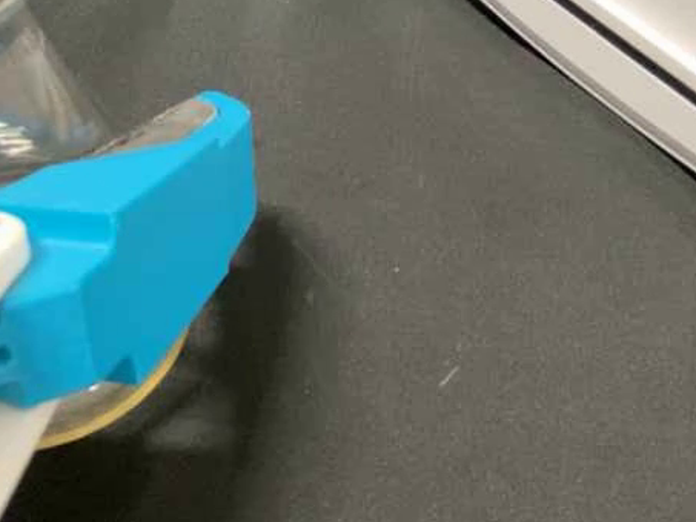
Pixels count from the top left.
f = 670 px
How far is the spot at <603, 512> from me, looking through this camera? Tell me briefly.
It's about 18.1 cm away.
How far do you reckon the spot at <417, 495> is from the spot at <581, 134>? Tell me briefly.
About 16.8 cm apart.
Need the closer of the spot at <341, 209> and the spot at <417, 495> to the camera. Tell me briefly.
Should be the spot at <417, 495>.
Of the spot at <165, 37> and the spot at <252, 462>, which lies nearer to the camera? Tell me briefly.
The spot at <252, 462> sits closer.
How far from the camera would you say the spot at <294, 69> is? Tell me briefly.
That's 27.8 cm.
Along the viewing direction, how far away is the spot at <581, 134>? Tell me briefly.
It's roughly 27.5 cm from the lens.
